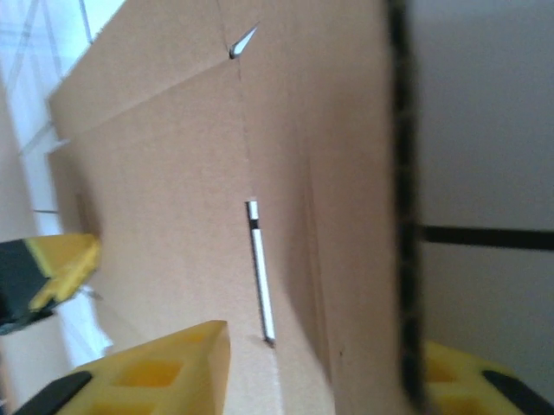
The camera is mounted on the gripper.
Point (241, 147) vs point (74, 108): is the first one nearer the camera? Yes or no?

Yes.

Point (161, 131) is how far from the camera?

~17.4 centimeters.

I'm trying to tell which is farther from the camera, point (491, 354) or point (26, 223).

Point (26, 223).

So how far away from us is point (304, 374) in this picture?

~12.4 centimeters.

